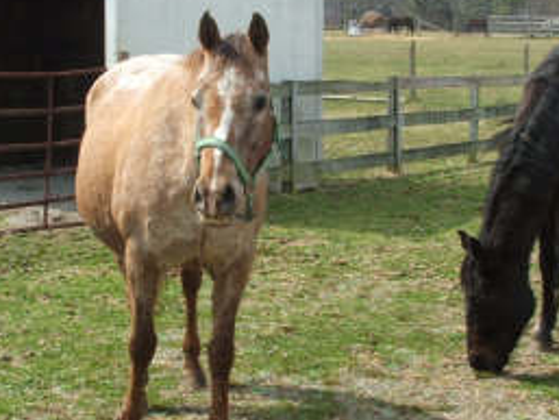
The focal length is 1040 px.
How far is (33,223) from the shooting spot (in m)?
9.14

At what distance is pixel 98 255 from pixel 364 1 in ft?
214

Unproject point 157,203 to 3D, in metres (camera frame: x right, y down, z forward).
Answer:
(-0.47, -0.03, 4.03)

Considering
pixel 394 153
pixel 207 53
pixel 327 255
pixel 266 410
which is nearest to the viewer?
pixel 207 53

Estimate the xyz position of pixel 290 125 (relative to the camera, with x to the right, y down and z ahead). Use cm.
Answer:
(11, -90, 1110)

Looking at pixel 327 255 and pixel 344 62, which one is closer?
pixel 327 255

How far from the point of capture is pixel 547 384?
5.36 metres

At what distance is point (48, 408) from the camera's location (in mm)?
4670

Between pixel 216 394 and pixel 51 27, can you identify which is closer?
pixel 216 394

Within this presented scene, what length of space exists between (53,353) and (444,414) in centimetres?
204

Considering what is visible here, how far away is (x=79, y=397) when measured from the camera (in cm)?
484

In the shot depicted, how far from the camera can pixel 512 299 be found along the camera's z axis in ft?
17.1

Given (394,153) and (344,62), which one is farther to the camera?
(344,62)

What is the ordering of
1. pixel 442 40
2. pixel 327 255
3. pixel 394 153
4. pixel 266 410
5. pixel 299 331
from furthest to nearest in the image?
pixel 442 40
pixel 394 153
pixel 327 255
pixel 299 331
pixel 266 410

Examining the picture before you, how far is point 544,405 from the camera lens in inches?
198

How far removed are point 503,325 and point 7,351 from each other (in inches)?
101

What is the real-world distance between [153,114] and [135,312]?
817mm

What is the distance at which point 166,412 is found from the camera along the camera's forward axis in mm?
4729

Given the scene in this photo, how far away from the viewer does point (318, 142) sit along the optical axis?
41.4 feet

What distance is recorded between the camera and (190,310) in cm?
505

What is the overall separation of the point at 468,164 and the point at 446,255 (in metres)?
6.16

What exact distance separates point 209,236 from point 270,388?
137 cm

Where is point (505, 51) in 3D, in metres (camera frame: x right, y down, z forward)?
(8.25, -5.85, 39.13)
